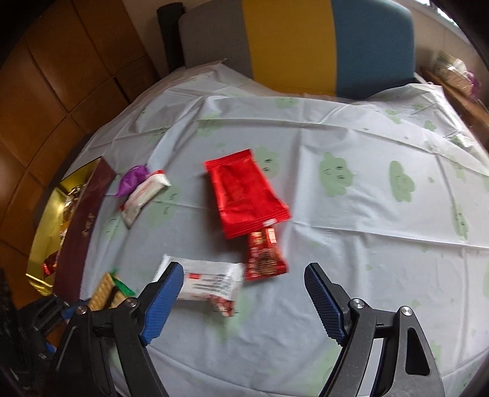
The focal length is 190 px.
If a robot that mixes up left and right were told to grab the one on the left in this view, which of the purple packet at <136, 175> or the large red packet at <248, 205> would it grab? the large red packet
Would a person facing the camera need to reach to their left to get the purple packet at <136, 175>? no
